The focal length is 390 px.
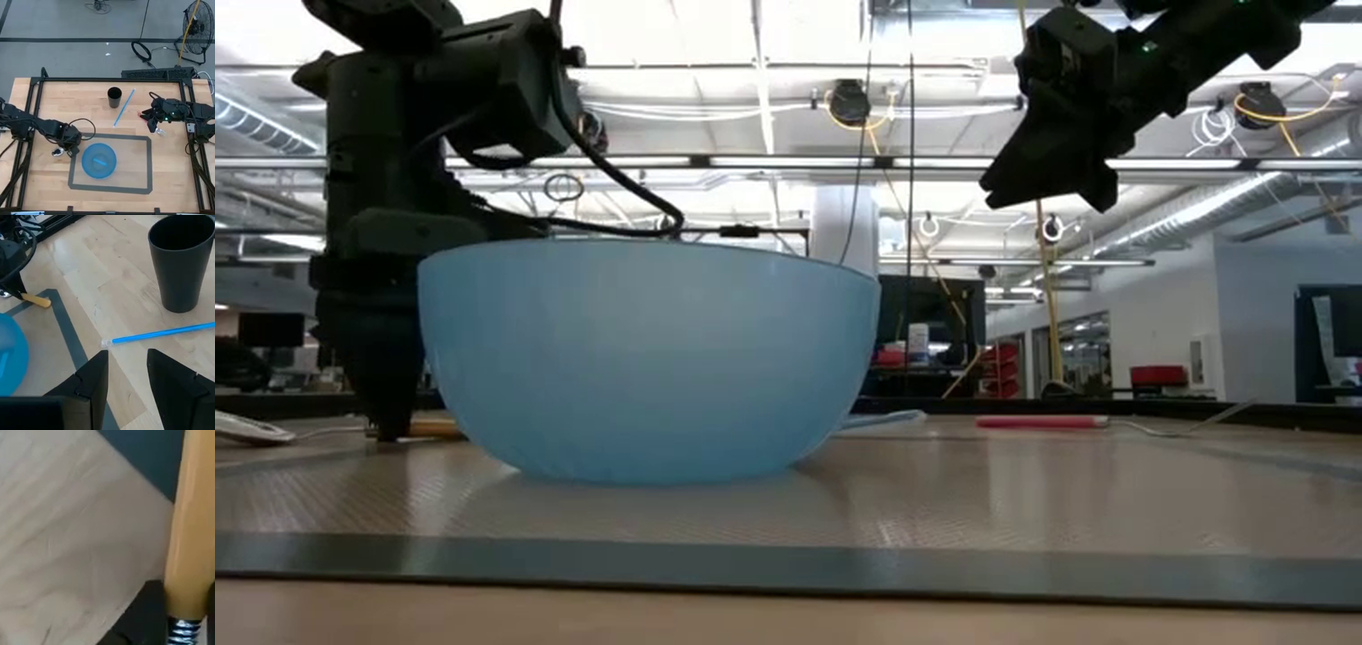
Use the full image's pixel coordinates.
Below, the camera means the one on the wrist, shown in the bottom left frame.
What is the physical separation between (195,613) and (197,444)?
0.150 ft

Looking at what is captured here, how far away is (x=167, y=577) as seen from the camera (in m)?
0.104

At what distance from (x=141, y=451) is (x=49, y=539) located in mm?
35

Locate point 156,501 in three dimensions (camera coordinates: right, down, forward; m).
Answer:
(0.013, -0.010, 0.104)

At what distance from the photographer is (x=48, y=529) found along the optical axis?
108 mm

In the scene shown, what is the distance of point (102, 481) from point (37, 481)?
0.68 inches

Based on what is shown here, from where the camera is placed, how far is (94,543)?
0.109 meters

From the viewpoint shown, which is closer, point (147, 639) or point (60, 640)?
point (147, 639)

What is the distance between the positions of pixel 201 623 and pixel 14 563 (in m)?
0.055

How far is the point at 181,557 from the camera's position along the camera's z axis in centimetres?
10.0

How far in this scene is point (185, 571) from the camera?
10.1 centimetres

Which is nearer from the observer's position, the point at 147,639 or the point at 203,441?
the point at 147,639

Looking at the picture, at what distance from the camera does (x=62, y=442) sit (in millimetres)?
101

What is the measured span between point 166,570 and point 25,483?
44 millimetres

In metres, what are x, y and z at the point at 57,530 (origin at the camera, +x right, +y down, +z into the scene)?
(-0.013, -0.002, 0.108)

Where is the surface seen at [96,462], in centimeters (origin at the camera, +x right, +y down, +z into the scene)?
(-0.3, -2.0, 10.2)

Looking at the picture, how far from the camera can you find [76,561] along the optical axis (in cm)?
11.1

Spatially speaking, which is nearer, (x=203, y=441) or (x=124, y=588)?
(x=203, y=441)

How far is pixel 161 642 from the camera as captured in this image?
7.1 centimetres

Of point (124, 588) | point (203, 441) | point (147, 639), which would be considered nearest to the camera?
point (147, 639)

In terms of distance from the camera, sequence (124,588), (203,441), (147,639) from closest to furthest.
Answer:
(147,639) → (203,441) → (124,588)

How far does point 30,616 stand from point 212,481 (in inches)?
2.58

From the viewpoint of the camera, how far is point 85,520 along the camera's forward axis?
10.7cm
